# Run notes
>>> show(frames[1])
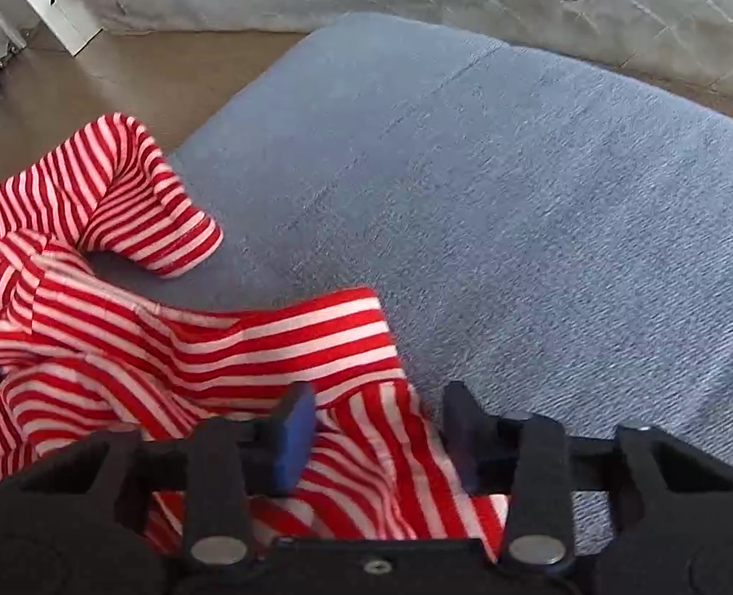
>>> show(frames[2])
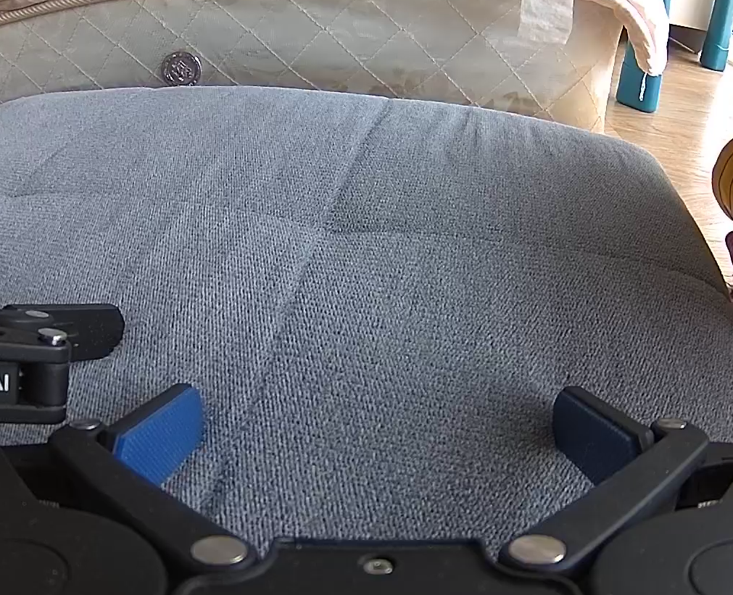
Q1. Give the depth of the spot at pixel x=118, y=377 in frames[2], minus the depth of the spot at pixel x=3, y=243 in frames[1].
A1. -7.0 cm

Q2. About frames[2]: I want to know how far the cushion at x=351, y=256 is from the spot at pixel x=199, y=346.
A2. 7.1 cm

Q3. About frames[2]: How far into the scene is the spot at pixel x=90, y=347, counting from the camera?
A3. 16.4 cm

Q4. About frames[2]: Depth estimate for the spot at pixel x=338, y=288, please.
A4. 19.8 cm

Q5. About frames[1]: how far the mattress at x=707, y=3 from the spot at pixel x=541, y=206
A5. 22.9 cm

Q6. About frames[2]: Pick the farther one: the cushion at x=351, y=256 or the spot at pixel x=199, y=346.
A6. The cushion at x=351, y=256

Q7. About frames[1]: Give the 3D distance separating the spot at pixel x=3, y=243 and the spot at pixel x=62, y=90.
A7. 125.4 cm

